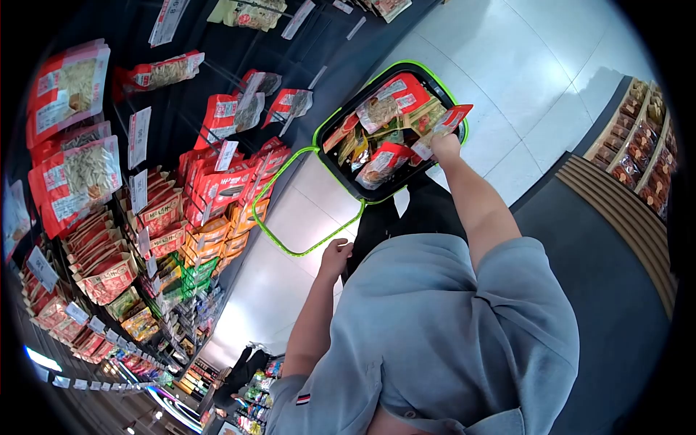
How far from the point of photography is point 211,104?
0.504 m

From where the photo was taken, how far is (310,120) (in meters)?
1.040

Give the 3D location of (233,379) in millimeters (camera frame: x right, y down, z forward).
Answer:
(-1493, 2134, 2180)

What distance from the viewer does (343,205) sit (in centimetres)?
133.5

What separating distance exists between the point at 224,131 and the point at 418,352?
30.75 inches

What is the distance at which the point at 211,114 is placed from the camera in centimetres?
53.2

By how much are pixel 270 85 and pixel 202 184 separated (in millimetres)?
606

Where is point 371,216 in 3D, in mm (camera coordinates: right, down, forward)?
(116, -21, 946)

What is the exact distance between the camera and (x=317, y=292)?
0.488 metres

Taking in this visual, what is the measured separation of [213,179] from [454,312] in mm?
790

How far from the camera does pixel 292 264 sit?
6.082 ft

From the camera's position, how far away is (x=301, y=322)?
0.437m

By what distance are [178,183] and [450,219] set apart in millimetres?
949

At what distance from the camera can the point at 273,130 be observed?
3.573 ft

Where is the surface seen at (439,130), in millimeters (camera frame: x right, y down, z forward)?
(273, -260, 562)

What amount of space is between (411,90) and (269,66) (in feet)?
2.143

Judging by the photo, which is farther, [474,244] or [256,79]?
[256,79]

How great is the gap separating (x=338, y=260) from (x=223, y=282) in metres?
2.018

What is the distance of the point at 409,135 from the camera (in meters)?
0.741
